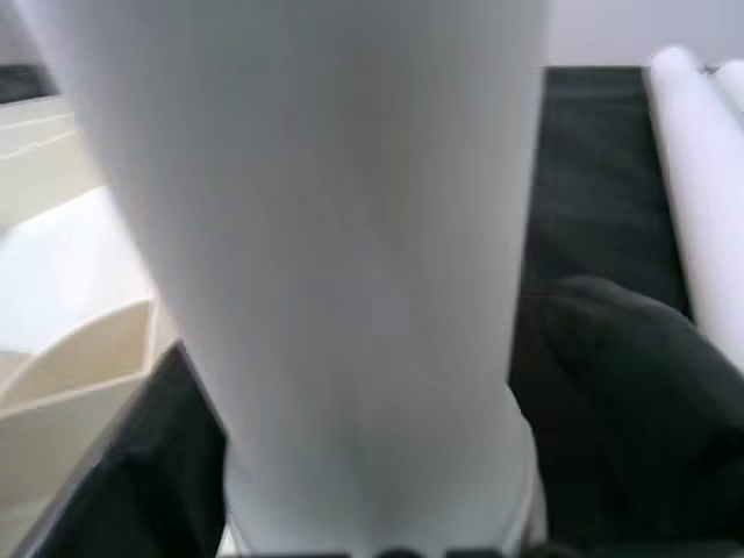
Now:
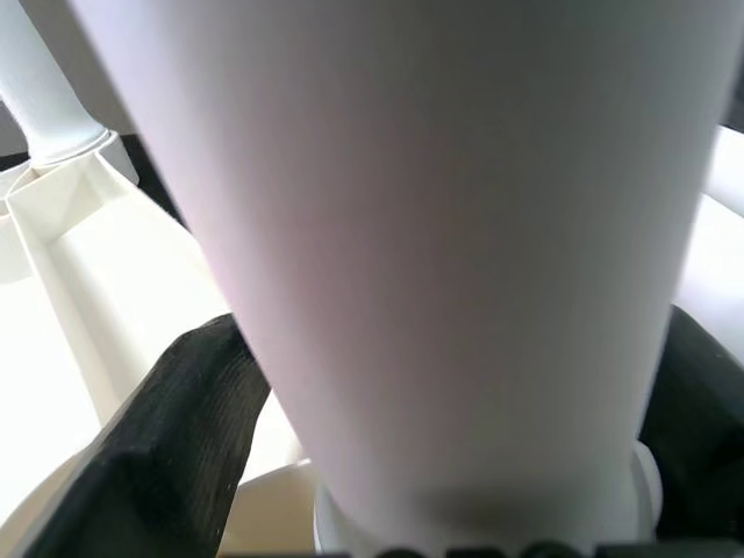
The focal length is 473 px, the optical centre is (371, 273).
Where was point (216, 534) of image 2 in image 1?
on the gripper
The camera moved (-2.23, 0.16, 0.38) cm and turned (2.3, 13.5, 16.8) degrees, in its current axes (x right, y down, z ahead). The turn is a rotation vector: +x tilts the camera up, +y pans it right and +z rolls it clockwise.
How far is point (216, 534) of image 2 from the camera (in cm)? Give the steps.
In image 1: it moves with the camera, so can't triangulate
Estimated depth ≈ 6.6 cm
